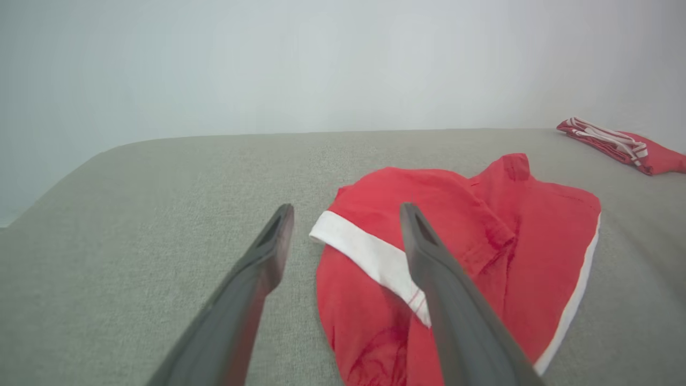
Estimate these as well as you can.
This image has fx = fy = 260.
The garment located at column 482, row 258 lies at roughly 8 in from the camera.
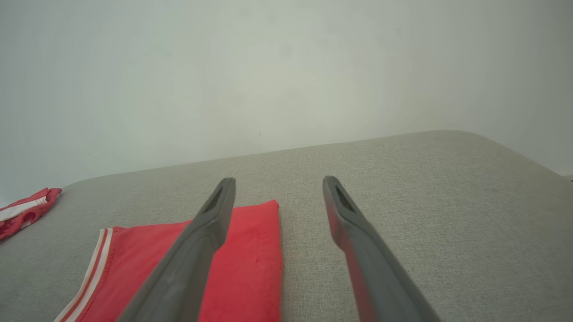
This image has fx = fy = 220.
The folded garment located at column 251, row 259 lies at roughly 8 in from the camera.
